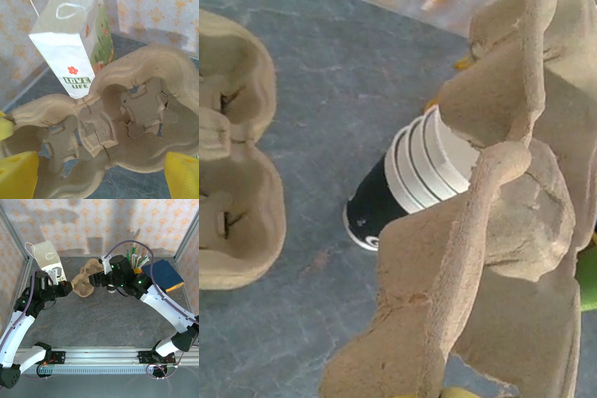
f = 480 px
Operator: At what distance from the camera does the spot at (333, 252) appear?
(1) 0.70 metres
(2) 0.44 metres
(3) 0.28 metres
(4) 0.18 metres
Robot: (2) 0.44 metres
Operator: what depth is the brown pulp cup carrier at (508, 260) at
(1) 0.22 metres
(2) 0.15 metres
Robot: (2) 0.15 metres
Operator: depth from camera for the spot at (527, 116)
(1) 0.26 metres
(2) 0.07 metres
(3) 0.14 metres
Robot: (3) 0.14 metres
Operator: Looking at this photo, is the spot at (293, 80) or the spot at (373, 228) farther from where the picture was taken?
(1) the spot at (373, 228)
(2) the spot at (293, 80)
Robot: (2) the spot at (293, 80)
